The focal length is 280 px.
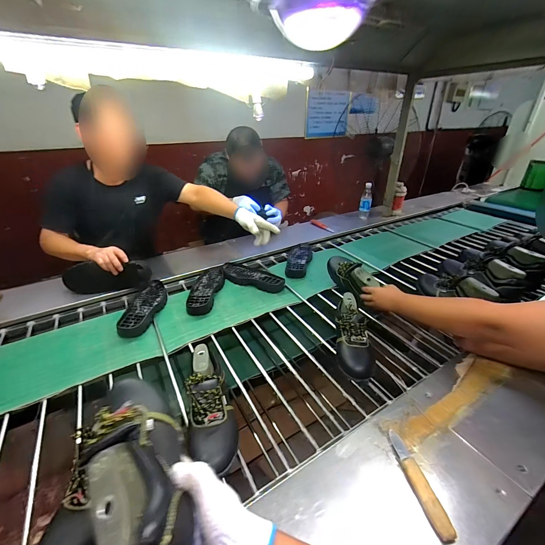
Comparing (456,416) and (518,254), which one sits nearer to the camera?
(456,416)

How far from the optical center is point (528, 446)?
533mm

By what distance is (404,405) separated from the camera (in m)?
0.608

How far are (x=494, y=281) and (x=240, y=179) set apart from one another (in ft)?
3.723

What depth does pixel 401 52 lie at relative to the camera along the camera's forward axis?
1.250 m

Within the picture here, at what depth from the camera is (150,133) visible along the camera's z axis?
2170 mm

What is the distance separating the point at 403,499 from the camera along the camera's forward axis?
470 mm

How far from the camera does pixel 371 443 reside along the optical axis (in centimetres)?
54.2

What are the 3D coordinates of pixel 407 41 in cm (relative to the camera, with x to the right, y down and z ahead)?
(57.4, -98.1, 119.0)

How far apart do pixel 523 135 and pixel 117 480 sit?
105.04 inches

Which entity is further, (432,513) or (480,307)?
(480,307)

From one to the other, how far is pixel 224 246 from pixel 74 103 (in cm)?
77.0

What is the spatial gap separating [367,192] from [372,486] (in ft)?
4.781

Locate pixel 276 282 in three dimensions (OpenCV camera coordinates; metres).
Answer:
(0.017, 0.037, 1.092)

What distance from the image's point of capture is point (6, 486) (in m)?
0.643

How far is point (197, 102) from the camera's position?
7.073 feet

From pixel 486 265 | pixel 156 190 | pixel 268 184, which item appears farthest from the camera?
pixel 268 184

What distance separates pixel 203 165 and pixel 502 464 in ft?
4.999

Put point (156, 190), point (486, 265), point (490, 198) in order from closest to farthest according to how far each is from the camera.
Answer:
point (486, 265)
point (156, 190)
point (490, 198)

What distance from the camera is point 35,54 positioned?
73.5cm

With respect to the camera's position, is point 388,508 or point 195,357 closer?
point 388,508

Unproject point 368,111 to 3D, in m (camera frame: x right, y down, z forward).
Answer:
(0.640, -1.068, 1.867)

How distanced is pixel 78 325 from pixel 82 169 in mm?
621
